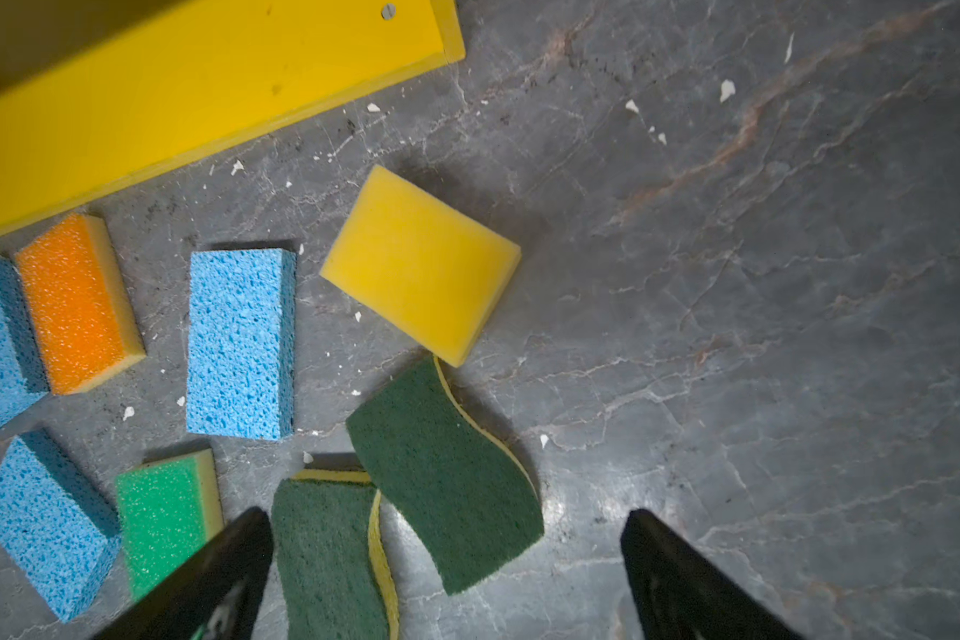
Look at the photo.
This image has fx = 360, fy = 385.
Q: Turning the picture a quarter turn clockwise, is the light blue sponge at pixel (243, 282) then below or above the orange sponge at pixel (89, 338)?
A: below
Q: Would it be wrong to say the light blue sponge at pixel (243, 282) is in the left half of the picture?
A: no
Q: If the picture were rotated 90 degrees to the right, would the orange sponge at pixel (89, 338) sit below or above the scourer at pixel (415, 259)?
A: above
